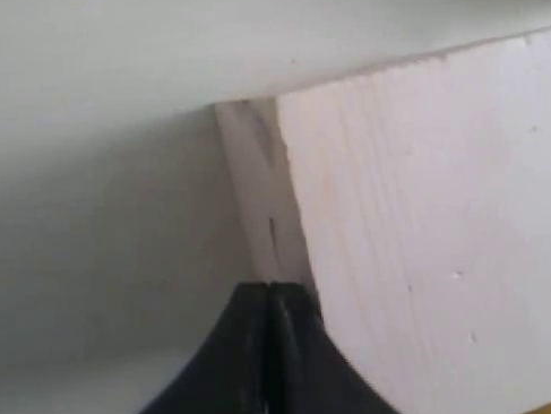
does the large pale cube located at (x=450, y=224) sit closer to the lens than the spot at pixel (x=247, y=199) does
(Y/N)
Y
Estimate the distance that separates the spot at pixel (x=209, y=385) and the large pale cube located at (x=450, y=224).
Just about 5.5 cm.
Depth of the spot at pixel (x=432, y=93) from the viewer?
10.0 cm.
